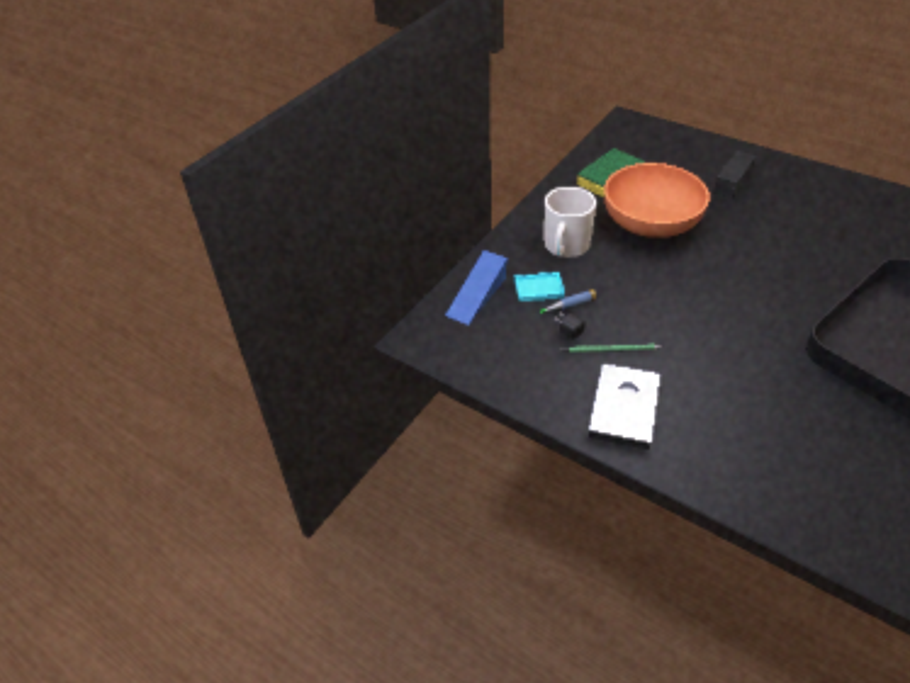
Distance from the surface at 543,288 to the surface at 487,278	9.0 centimetres
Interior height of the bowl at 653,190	5.7 centimetres
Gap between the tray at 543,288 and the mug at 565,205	3.0 centimetres
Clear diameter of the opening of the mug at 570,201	7.3 centimetres
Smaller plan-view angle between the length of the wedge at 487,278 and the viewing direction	33°
